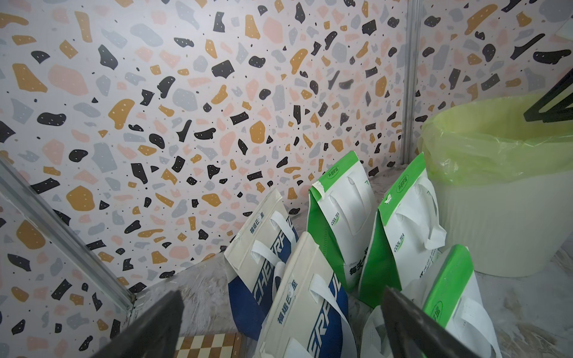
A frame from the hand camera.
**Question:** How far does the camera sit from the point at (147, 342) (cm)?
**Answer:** 7.1

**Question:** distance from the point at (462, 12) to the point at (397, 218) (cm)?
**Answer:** 67.7

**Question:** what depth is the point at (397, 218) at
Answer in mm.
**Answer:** 341

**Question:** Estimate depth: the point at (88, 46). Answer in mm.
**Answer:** 431

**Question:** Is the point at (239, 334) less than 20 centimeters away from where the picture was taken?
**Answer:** no

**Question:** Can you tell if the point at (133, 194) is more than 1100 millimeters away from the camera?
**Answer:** no

